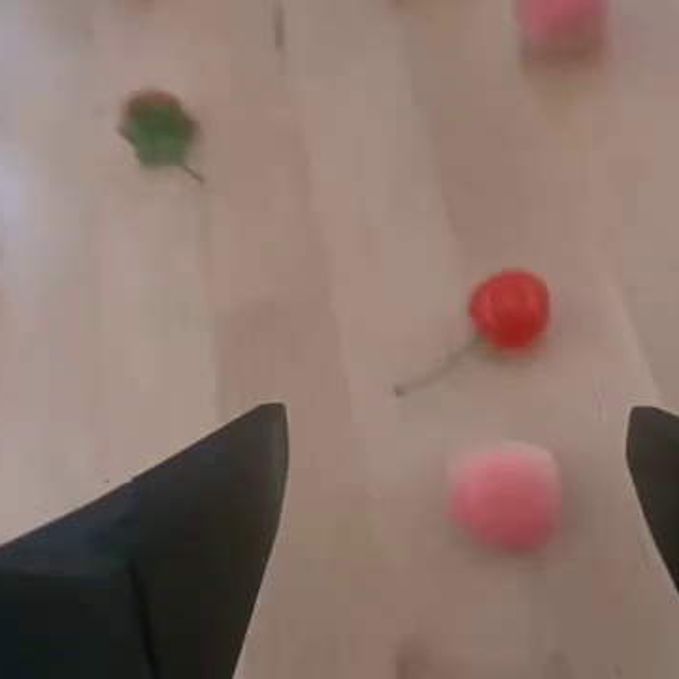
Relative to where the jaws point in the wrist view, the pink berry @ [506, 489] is 0.039 m down.
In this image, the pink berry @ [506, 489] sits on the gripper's right.
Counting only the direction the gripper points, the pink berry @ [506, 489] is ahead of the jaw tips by 0.044 m.
